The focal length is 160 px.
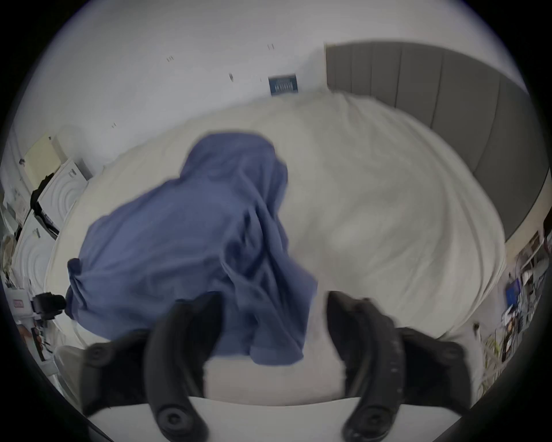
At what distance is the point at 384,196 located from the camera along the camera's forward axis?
0.712ft

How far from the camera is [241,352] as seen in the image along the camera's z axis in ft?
0.437

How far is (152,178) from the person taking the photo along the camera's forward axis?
0.359m

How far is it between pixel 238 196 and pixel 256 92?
966 mm

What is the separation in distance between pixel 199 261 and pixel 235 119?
0.526 metres

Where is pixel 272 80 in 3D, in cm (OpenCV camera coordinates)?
(-2.4, -88.8, 77.6)

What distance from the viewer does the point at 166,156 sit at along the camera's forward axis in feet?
1.435

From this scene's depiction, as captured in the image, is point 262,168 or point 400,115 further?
point 400,115

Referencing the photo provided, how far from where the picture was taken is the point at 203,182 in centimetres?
30.5

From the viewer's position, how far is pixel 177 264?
21.5cm

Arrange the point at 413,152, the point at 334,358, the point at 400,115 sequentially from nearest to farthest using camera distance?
the point at 334,358, the point at 413,152, the point at 400,115

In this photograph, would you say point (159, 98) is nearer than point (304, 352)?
No

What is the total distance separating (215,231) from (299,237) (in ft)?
0.424

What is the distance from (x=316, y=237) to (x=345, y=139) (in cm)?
25.6

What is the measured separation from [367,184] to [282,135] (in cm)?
23.3

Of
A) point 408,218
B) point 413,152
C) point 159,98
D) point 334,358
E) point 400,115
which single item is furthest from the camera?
point 159,98

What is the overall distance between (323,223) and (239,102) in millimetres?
1054

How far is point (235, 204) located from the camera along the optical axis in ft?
0.838

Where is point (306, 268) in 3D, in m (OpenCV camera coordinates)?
(0.034, 0.054, 0.179)

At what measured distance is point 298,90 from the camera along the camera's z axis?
0.843 meters

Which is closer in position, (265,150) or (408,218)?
(408,218)

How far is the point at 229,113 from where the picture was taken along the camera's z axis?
2.048 feet

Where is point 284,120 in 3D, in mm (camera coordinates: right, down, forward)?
(23, -297, 421)
